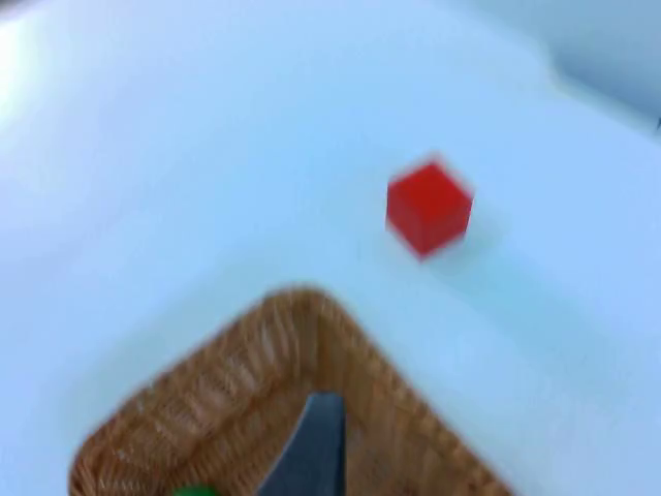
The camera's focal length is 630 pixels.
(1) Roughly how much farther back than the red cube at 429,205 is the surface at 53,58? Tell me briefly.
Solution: Just about 18.1cm.
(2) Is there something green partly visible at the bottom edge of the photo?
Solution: Yes, part of something green shows at the bottom edge.
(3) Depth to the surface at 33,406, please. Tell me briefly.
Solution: About 44.3cm.
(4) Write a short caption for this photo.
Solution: A red cube sits on a pale surface near a brown woven basket.
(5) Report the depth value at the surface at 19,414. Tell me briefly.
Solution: 44.0cm or so.
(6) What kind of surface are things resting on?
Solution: A smooth, pale white-blue surface
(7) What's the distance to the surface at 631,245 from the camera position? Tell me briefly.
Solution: Estimated at 50.8cm.
